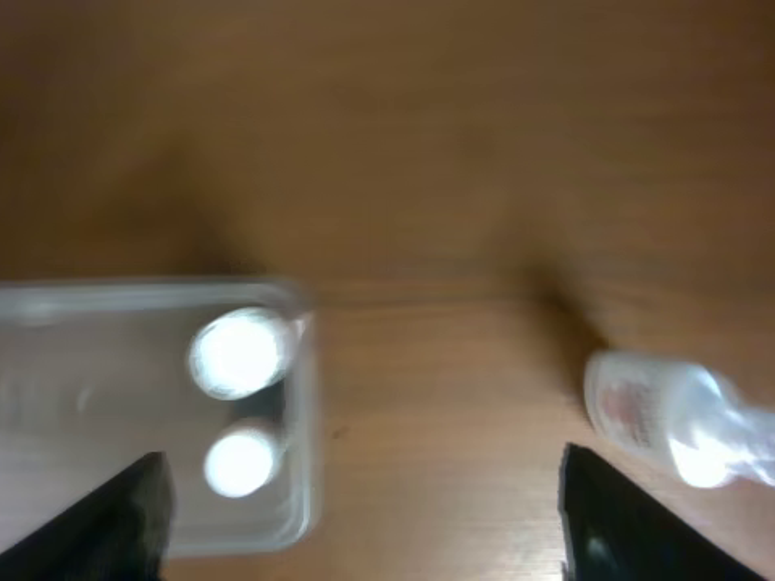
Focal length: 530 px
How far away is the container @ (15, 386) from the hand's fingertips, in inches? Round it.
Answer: 14 inches
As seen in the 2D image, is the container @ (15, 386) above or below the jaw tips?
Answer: above
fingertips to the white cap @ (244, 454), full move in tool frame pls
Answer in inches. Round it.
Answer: left by 2 inches / down by 4 inches / forward by 5 inches
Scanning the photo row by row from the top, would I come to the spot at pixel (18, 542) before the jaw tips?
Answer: no
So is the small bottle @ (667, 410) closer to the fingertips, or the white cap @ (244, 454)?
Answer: the white cap
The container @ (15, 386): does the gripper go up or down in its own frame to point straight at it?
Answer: down
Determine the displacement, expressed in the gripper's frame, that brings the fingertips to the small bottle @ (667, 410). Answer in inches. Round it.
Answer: right by 6 inches / down by 4 inches / forward by 6 inches
